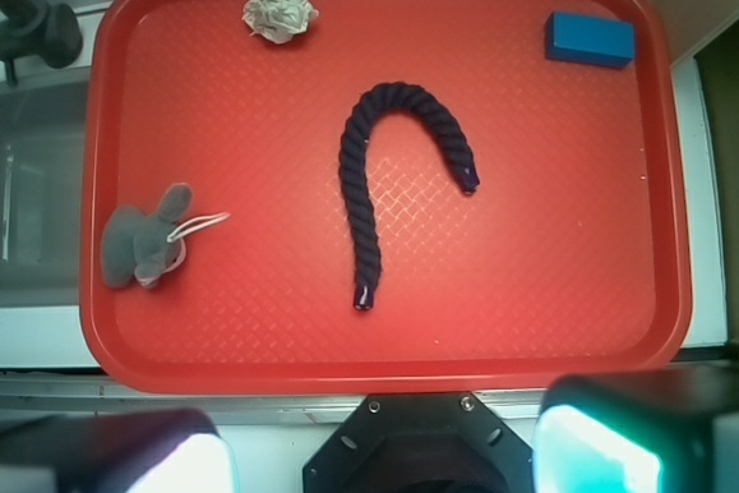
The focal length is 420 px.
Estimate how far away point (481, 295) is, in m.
0.29
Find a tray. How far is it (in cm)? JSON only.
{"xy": [382, 353], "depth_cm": 28.1}
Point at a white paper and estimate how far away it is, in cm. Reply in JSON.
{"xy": [281, 10], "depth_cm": 26.7}
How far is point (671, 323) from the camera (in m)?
0.28
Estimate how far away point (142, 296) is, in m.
0.28
